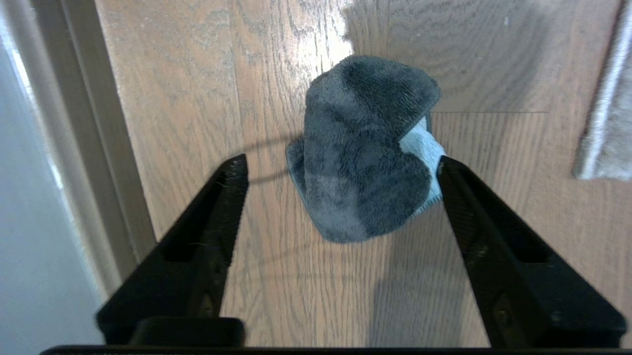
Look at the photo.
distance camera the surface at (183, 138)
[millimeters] About 307 mm.
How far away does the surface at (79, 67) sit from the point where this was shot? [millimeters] About 258 mm.
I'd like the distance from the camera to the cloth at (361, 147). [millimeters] About 243 mm.
